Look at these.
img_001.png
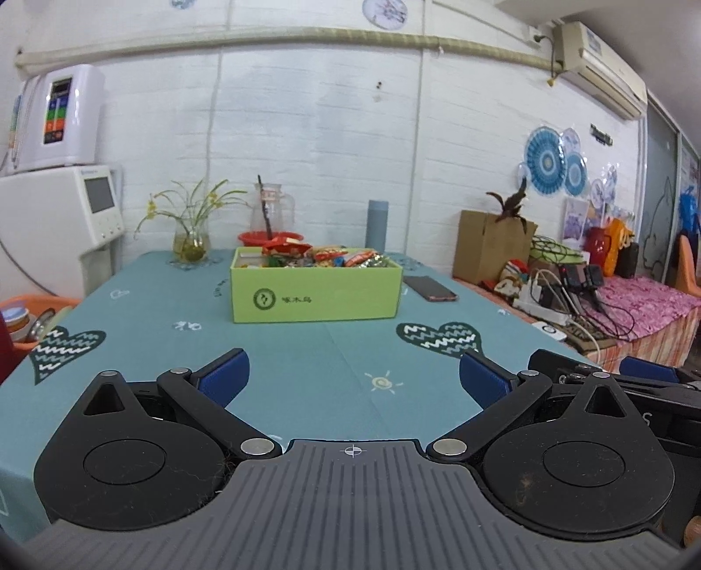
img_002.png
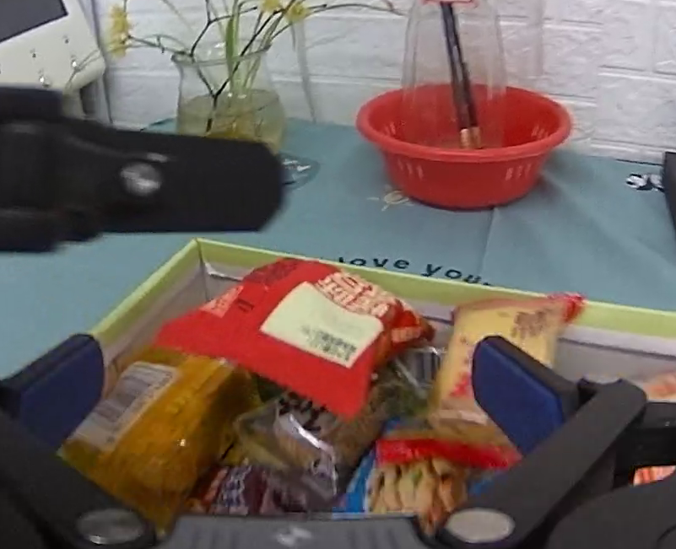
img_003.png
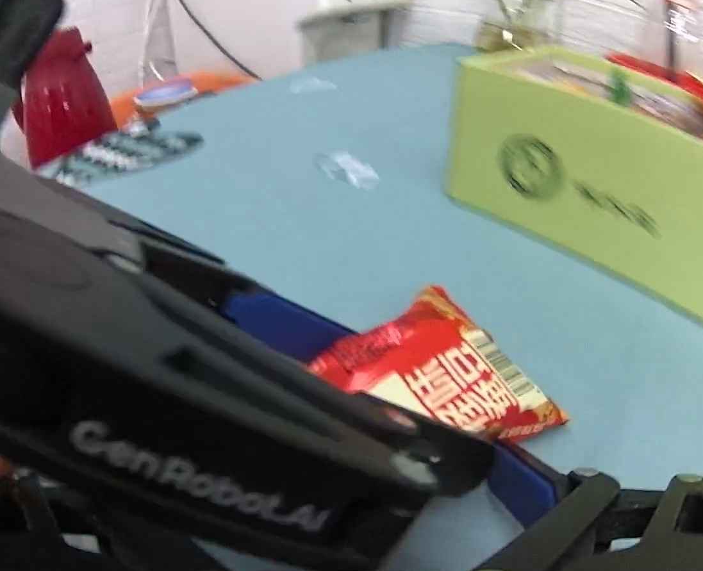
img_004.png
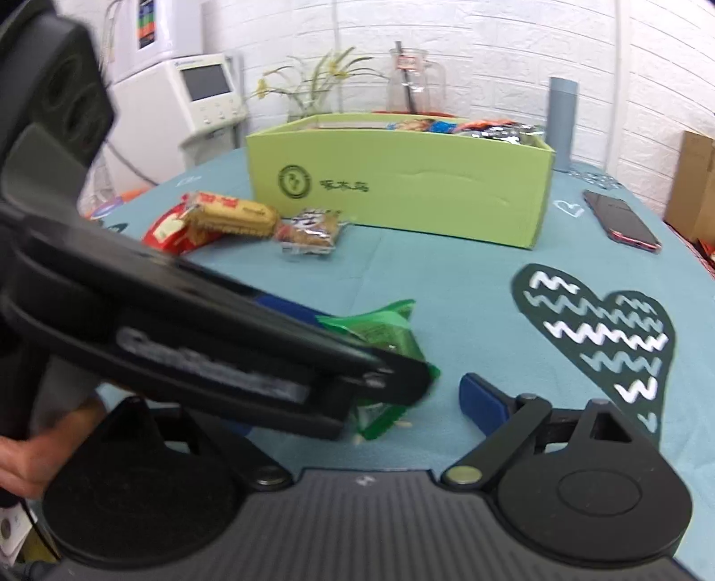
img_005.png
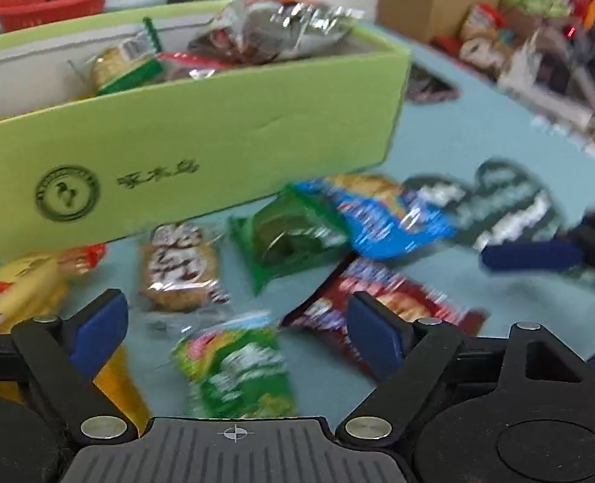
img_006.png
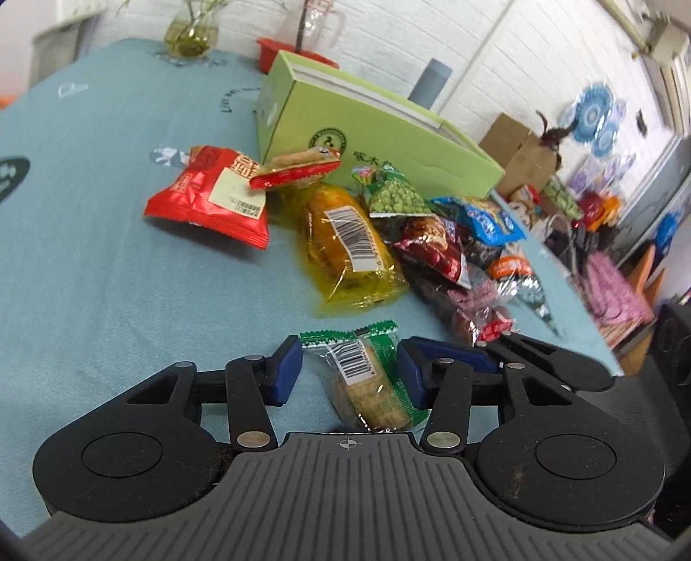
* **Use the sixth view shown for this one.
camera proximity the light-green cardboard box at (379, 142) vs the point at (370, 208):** the point at (370, 208)
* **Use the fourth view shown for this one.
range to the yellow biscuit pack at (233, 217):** 10 inches
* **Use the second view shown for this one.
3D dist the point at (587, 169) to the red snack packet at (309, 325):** 18 inches
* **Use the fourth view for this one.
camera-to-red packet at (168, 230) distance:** 10 inches
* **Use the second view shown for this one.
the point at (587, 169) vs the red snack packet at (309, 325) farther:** the point at (587, 169)
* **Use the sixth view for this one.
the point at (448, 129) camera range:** 18 inches
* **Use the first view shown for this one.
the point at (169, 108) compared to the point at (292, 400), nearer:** the point at (292, 400)
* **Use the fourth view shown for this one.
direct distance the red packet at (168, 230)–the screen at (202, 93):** 24 inches
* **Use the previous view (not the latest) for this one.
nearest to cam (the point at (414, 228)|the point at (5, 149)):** the point at (5, 149)
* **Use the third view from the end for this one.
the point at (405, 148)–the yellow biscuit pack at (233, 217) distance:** 6 inches
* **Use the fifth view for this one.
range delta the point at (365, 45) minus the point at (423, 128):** -3 inches
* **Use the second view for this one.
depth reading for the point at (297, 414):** 9 inches
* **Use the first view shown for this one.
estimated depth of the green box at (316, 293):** 20 inches
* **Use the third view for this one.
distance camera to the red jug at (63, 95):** 19 inches
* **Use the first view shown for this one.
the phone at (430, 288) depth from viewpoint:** 29 inches
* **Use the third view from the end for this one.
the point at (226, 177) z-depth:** 19 inches
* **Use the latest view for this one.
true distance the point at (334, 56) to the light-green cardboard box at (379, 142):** 22 inches
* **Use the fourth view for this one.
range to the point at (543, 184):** 9 inches
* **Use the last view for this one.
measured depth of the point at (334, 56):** 26 inches
